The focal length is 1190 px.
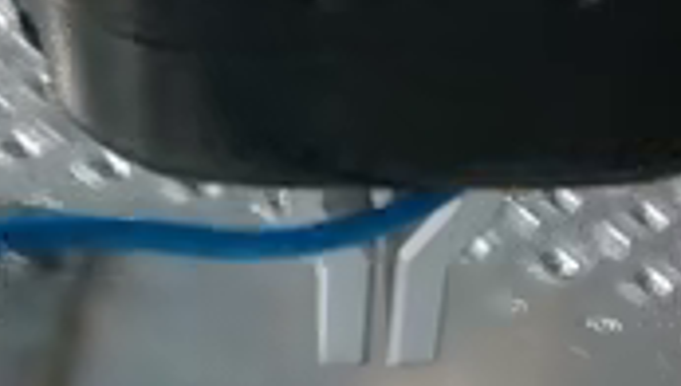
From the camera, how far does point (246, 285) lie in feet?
0.794

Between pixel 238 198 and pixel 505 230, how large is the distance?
59 mm

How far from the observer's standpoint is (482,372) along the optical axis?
0.776 ft

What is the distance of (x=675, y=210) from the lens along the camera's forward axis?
0.908 feet

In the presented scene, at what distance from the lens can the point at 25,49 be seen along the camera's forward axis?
0.281m

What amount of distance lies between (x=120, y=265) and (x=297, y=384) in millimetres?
44

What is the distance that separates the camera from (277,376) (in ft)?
0.747

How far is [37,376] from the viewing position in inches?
8.44

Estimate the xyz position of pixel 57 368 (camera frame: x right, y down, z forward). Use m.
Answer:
(-0.053, 0.033, 0.221)

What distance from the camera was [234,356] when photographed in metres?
0.229

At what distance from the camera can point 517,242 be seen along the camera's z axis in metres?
0.263

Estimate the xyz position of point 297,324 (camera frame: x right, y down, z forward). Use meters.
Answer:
(-0.009, 0.026, 0.237)

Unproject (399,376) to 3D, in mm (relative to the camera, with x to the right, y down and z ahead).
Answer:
(12, 36, 232)

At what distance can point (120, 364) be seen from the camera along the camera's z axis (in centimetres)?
22.4
